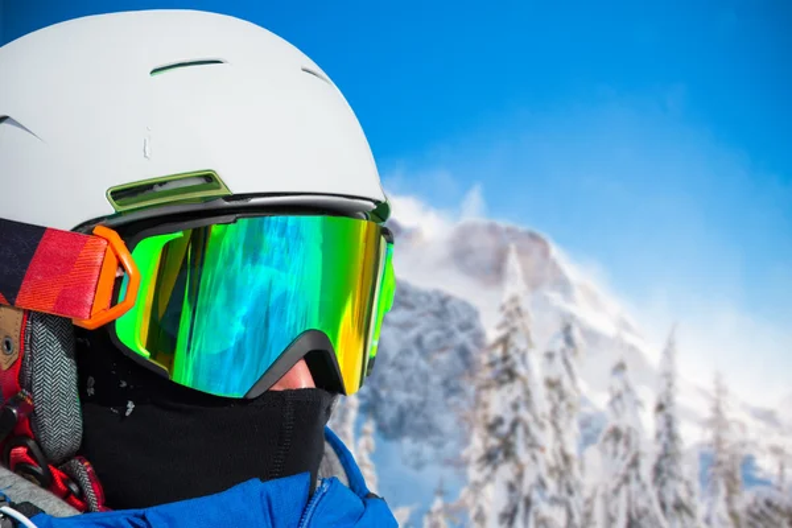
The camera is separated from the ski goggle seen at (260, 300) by 55 cm.
